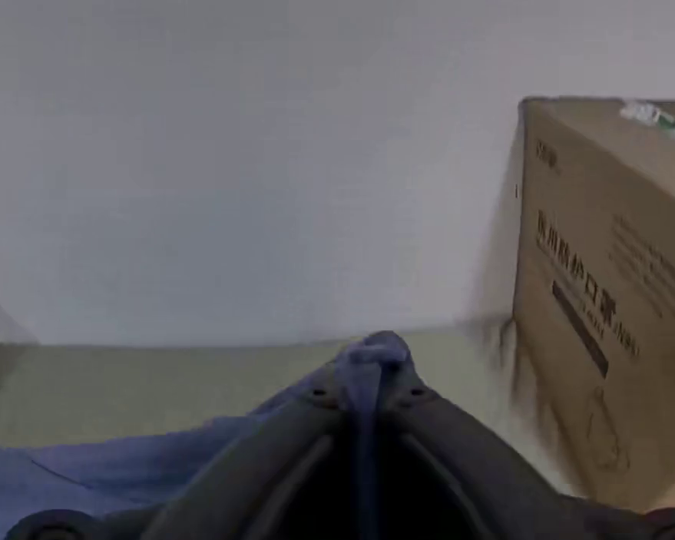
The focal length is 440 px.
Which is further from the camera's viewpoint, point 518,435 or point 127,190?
point 127,190

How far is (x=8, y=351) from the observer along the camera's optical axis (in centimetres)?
103.0

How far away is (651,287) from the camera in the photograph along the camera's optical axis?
0.417 metres

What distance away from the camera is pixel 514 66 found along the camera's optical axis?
69.1 cm

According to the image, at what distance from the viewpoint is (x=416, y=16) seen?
64.8 centimetres

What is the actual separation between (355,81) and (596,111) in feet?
1.433

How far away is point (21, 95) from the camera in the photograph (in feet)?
2.318

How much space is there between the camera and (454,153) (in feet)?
2.573

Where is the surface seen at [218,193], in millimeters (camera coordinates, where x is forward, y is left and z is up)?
(825, 235, 145)

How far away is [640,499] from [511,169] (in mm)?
633

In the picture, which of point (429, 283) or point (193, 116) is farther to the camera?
point (429, 283)

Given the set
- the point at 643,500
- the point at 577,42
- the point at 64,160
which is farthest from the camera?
the point at 64,160

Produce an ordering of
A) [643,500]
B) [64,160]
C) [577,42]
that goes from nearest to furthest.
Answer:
[643,500] → [577,42] → [64,160]

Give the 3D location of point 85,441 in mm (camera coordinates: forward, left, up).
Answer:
(777, 515, -373)

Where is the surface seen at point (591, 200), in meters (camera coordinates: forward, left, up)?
(0.540, -0.358, 0.086)

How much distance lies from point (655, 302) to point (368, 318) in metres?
0.647

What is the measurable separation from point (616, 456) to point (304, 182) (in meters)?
0.703

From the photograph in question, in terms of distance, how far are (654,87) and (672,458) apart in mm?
733

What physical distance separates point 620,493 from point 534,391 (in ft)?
1.000

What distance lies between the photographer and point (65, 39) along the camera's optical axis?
2.142ft

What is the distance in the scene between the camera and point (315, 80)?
0.711 m

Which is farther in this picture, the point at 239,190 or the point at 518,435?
the point at 239,190

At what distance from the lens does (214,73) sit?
70.2 centimetres
